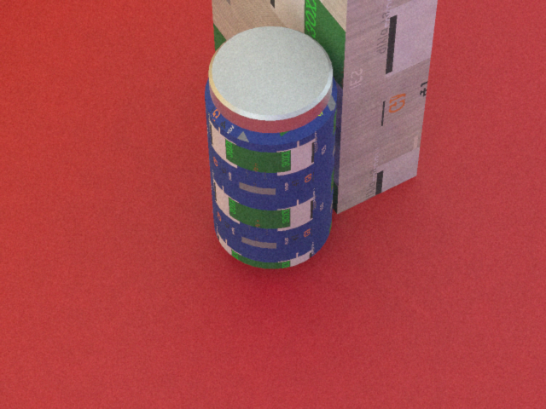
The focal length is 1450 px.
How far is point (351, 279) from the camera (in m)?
0.91
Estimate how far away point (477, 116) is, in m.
0.99
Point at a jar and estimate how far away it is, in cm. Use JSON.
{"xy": [271, 146], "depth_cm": 80.9}
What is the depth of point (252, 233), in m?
0.88
